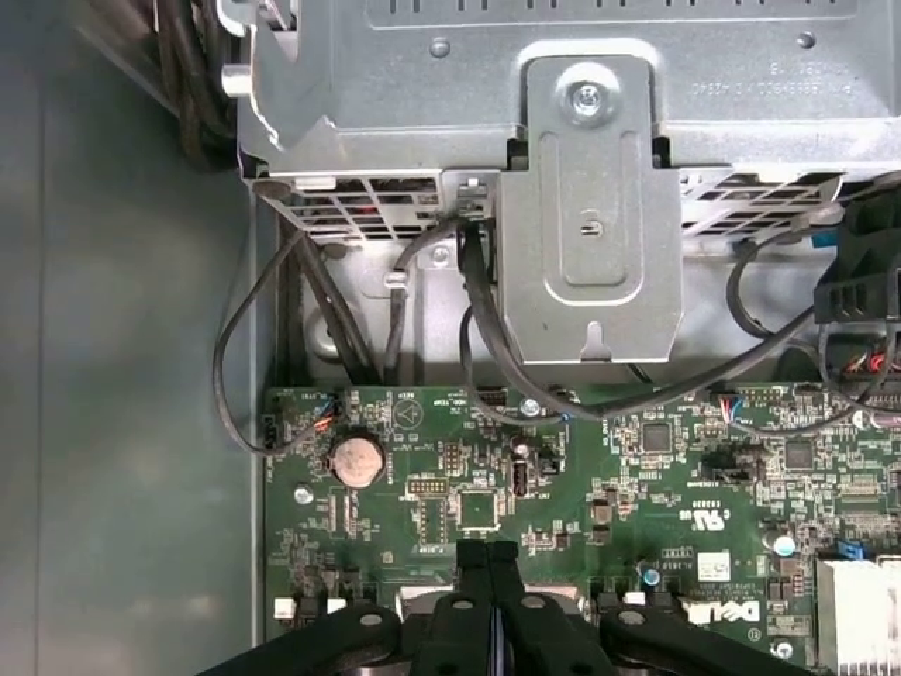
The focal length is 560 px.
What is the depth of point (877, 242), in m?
0.165
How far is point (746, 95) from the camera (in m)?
0.151
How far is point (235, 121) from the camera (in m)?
0.159
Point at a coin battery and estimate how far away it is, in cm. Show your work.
Location: (355, 454)
Opposite edges: (330, 462), (385, 462)
Span in pixels = 385 - 330 = 55 px
Real span: about 2.2 cm
Distance = focal length * real span / span in pixels = 560 * 2.2 / 55 = 22.4 cm
